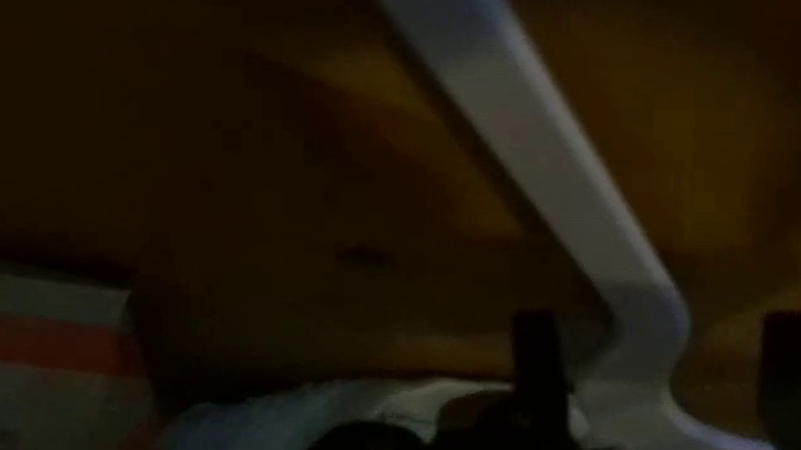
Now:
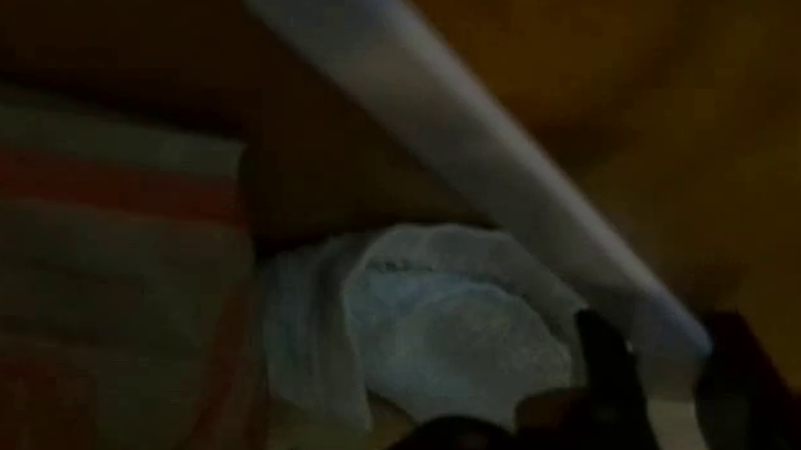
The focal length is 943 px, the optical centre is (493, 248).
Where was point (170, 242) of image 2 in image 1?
[48, 393]
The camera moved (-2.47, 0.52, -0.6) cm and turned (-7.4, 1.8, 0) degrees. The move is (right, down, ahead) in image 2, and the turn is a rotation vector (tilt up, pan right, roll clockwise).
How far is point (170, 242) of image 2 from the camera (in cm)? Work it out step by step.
Same point in image 1: (48, 393)
Lens distortion: small
With the camera's turn undone = (48, 393) rotated by (7.4, -1.8, 0) degrees = (17, 271)
Disparity in x = 17 - 170 = -153 px
Pixels from centre = 17 - 493 = -476 px
Depth = (focal length * move right - pixels from centre * move ahead) / disparity = (943 * (-2.47) - (-476) * (-0.6)) / (-153) = (-2329.21 - 285.6) / (-153) = -2614.81 / (-153) = 17.1 cm
